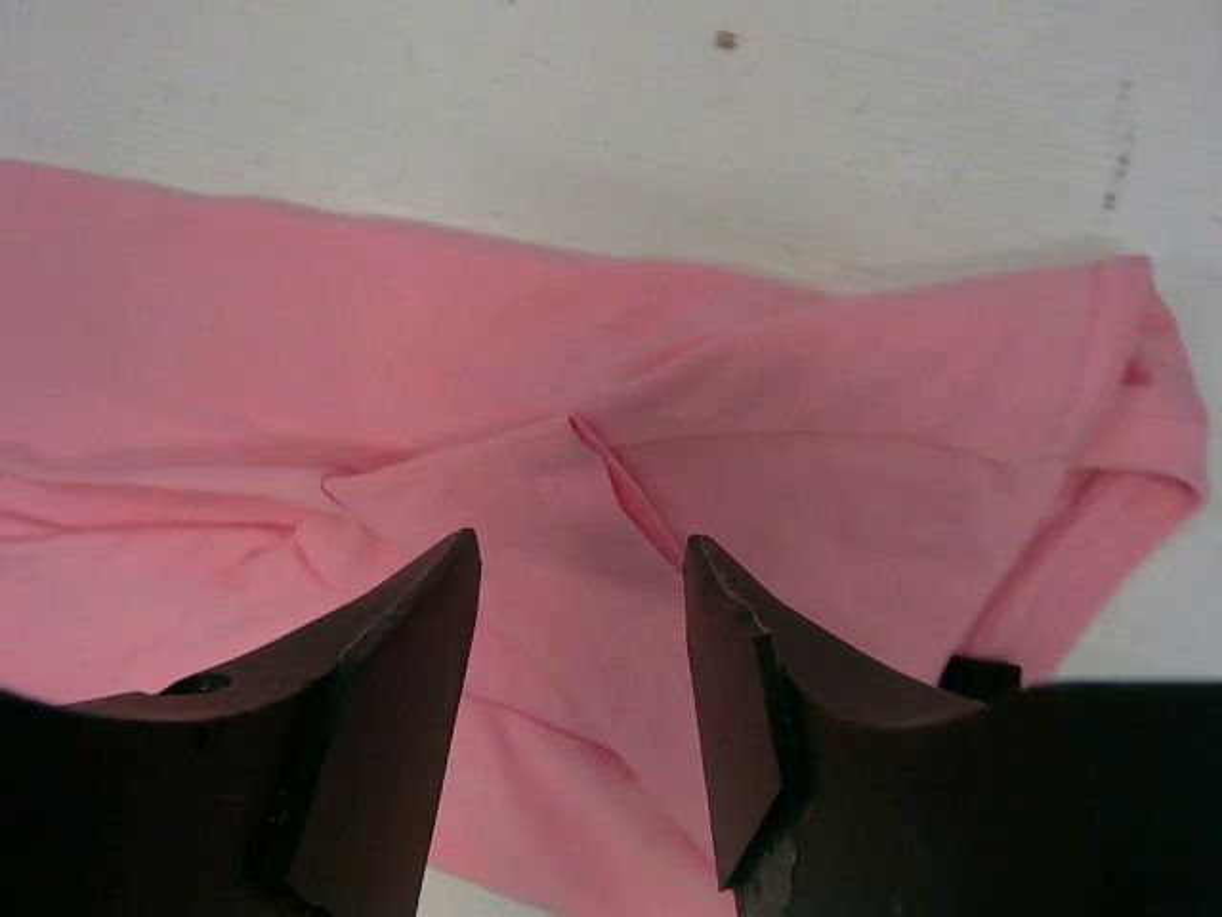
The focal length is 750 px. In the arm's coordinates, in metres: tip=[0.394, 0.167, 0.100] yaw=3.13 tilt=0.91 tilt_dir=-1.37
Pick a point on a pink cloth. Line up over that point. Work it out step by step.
Pink cloth: pixel (264, 400)
Spot straight below the gripper: (654, 525)
Gap right in the image ≈ -0.140 m
Gap up in the image ≈ 0.039 m
Image right, in the arm's axes = (cos(yaw), sin(yaw)) = (cos(3.13), sin(3.13)) = (-1.000, 0.012)
Image up, in the arm's axes = (-sin(yaw), cos(yaw)) = (-0.012, -1.000)
Move = gap right × image right + gap up × image up = -0.140 × (-1.000, 0.012) + 0.039 × (-0.012, -1.000) = (0.140, -0.041) m
Goal = tip + move = (0.394, 0.167) + (0.140, -0.041) = (0.534, 0.126) m
Length of the move = √(0.140² + (-0.041)²) = 0.146 m
Already lined up (within 0.02 m)? 0.146 ≥ 0.02, so no
